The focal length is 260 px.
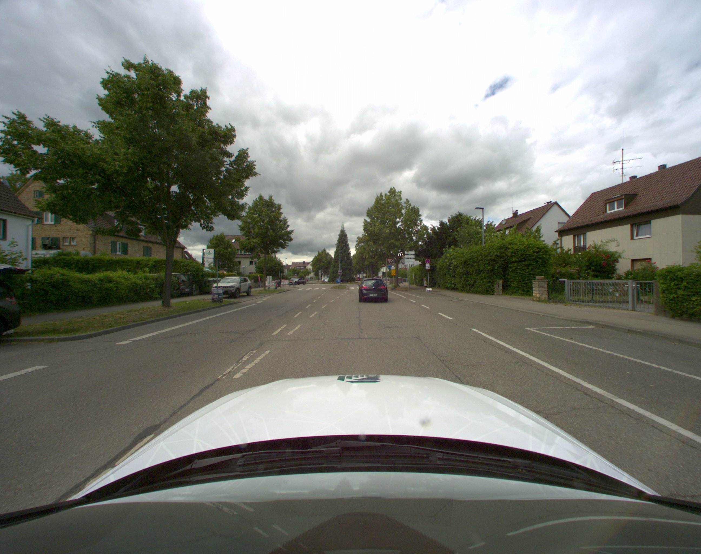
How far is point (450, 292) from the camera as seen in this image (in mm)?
21084

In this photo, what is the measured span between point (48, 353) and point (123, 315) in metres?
5.60

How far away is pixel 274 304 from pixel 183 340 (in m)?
8.76

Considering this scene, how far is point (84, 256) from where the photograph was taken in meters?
22.4

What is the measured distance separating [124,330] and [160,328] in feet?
3.19

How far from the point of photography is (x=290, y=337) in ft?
22.1

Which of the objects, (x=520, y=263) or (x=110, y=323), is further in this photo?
(x=520, y=263)

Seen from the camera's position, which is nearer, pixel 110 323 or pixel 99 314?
pixel 110 323

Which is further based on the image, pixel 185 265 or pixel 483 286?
pixel 185 265

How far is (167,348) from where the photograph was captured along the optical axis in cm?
583

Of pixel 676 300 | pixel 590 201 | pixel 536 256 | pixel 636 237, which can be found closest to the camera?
pixel 676 300

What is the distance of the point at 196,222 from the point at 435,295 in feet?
54.5

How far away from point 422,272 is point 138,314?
2775 centimetres

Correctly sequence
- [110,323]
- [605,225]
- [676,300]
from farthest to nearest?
[605,225] > [110,323] > [676,300]

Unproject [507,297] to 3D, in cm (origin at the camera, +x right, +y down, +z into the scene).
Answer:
(899, 128, 1549)

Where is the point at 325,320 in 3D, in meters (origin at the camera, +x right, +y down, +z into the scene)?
(-1.05, 1.56, 9.27)

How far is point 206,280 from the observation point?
2339 centimetres

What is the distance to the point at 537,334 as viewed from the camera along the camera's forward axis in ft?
21.7

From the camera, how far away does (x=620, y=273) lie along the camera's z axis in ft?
73.1

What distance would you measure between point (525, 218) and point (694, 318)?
36.1 m

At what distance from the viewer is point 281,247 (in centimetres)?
2869

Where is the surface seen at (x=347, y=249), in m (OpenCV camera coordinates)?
(-1.57, -5.36, 55.02)

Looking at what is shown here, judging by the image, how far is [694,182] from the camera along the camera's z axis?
18836mm
